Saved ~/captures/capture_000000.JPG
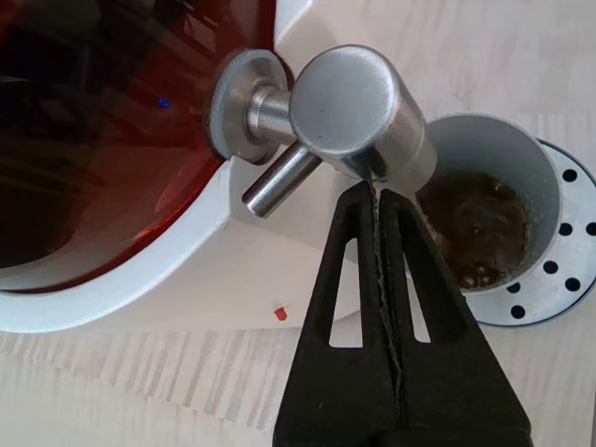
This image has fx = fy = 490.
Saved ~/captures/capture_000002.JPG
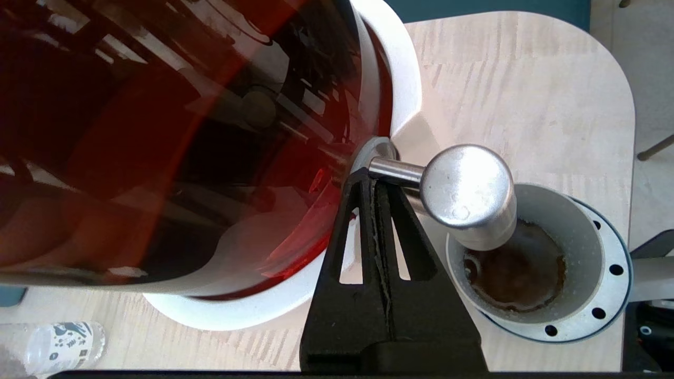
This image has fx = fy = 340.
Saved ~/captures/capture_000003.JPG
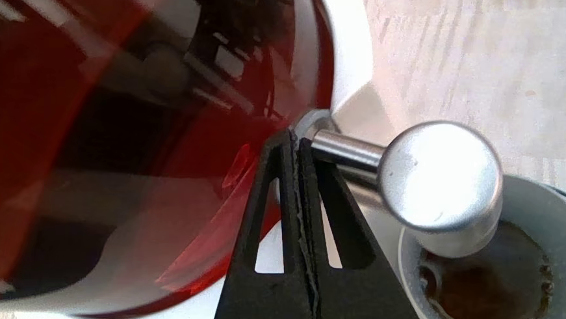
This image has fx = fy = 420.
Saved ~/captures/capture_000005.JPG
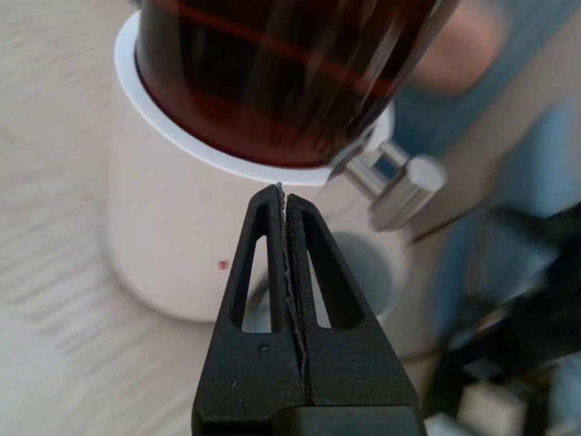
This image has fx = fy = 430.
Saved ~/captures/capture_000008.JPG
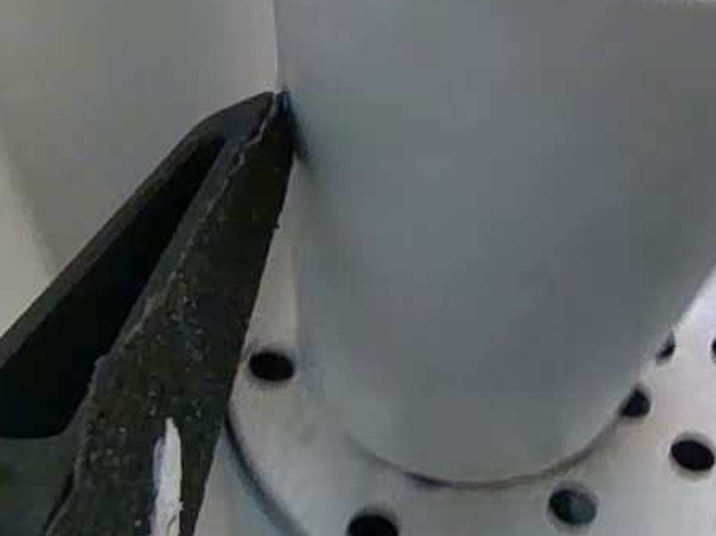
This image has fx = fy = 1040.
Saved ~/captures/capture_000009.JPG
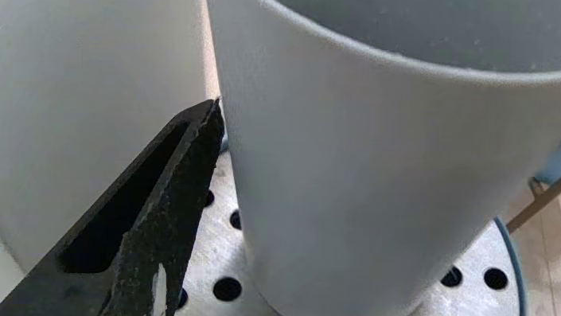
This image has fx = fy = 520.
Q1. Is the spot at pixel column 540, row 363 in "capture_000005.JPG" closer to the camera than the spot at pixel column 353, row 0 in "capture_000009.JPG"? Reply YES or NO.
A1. NO

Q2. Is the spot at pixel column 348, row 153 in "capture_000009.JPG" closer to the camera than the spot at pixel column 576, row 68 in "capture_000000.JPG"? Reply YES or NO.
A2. YES

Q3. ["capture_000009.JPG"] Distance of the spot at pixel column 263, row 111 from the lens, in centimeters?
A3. 8.3 cm

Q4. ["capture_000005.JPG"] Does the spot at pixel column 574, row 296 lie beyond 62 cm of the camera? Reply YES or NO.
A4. NO

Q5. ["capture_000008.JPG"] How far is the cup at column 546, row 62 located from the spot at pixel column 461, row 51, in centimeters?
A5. 0.8 cm

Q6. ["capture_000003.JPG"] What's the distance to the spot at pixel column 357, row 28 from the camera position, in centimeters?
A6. 16.4 cm

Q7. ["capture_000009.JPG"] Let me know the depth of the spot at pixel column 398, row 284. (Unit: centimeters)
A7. 11.5 cm

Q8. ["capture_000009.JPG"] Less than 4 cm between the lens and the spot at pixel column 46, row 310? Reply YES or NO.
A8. NO

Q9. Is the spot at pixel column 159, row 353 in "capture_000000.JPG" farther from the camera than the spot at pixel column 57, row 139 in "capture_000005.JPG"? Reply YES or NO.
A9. NO

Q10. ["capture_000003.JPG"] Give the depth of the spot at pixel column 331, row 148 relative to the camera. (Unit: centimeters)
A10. 11.6 cm

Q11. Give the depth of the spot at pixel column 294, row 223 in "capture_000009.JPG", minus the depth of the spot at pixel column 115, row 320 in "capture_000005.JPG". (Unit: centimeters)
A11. -31.2 cm

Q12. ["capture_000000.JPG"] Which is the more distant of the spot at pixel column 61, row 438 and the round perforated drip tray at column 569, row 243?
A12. the spot at pixel column 61, row 438

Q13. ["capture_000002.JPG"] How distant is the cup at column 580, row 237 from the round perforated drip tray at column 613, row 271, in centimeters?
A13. 8.4 cm

